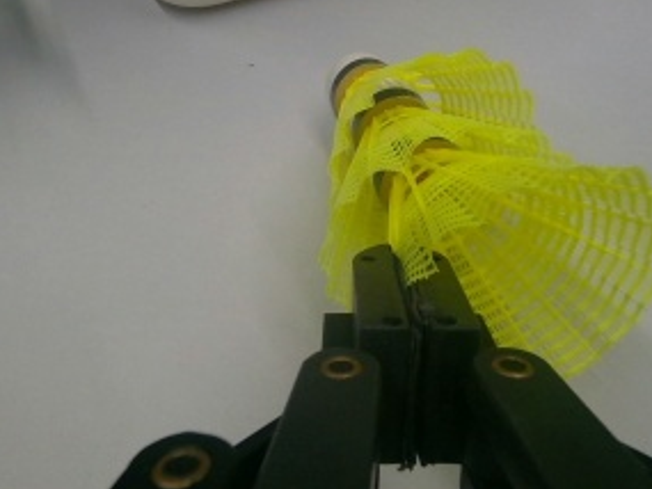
Question: Checking: how far is point (131, 147) from my camera right now in cm?
Answer: 20.0cm.

Question: How far does the camera sit from point (358, 284) in cm?
Answer: 9.1cm.

Question: which is deeper point (371, 321) or point (261, 69)
Answer: Point (261, 69).

Question: Is point (239, 151) in front of point (493, 39), as seen from the camera? Reply YES or NO.
Answer: YES.

Question: Range to point (280, 307) in cm?
Answer: 15.1cm.

